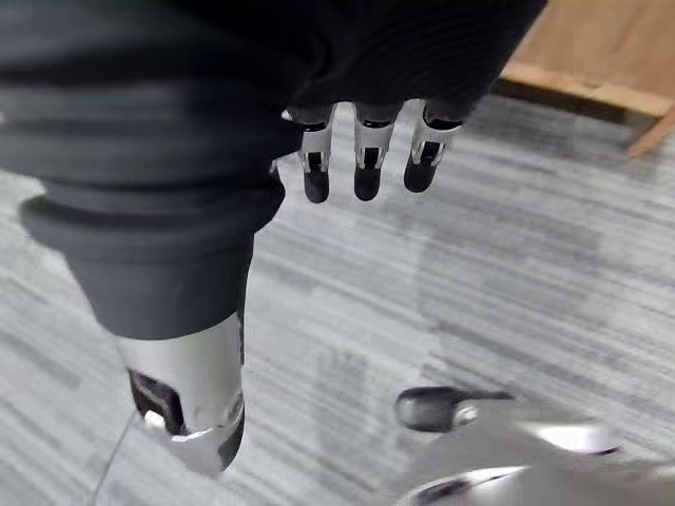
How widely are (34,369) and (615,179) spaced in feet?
3.83

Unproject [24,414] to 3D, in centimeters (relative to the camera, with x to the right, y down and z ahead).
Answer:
(-61.0, 29.9, 62.3)

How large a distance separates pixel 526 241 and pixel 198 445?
0.61 metres

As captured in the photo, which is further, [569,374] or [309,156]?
[569,374]

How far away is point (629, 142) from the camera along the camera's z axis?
561 millimetres

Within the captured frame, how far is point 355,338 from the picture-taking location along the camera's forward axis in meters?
0.56

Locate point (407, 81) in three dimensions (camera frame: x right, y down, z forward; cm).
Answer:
(1.8, -4.3, 7.4)

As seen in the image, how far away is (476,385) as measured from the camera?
1.668ft

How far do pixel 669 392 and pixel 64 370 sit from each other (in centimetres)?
104.9

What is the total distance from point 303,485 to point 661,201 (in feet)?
2.50

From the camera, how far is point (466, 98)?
0.09 meters

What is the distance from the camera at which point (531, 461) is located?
0.16 meters

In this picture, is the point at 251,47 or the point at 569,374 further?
the point at 569,374

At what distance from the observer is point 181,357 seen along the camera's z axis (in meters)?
0.07

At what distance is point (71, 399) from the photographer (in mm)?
613

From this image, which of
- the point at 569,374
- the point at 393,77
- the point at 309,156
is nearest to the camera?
the point at 393,77

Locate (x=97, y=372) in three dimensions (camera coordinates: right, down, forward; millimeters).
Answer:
(-452, 209, 617)

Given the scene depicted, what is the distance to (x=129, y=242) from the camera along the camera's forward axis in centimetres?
4.9

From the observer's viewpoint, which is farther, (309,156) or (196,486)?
(196,486)

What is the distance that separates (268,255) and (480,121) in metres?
0.49

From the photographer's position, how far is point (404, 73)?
0.07 metres

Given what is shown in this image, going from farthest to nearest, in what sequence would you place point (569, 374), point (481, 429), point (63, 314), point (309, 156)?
point (63, 314)
point (569, 374)
point (481, 429)
point (309, 156)

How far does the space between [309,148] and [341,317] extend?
17.11 inches
